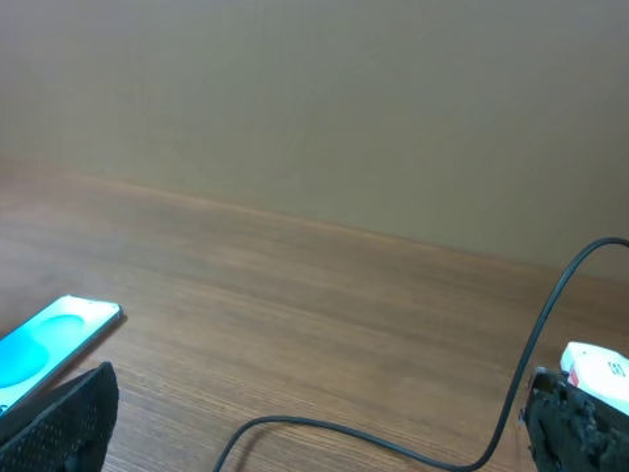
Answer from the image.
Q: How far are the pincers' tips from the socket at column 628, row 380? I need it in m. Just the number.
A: 0.311
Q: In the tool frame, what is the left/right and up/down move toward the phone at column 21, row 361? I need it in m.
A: 0.238 to the left and 0.155 down
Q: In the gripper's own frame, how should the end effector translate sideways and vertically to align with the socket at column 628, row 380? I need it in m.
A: 0.219 to the right and 0.150 down
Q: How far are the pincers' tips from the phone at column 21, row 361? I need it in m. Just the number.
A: 0.339
